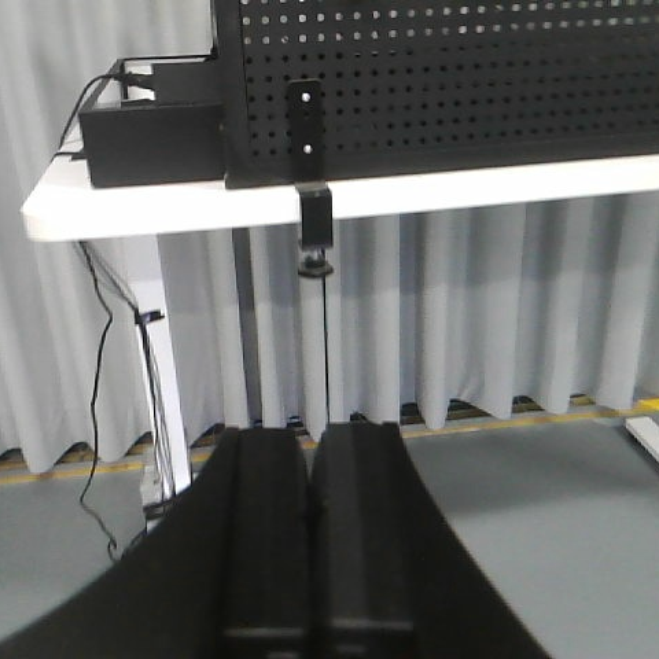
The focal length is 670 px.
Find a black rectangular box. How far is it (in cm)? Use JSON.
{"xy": [147, 131], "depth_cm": 63.2}
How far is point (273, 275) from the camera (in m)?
1.423
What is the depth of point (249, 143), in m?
0.619
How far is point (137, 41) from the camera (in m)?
1.269
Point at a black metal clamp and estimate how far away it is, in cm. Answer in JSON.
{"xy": [316, 227], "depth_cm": 62.5}
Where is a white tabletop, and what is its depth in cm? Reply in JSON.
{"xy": [504, 181], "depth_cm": 64.9}
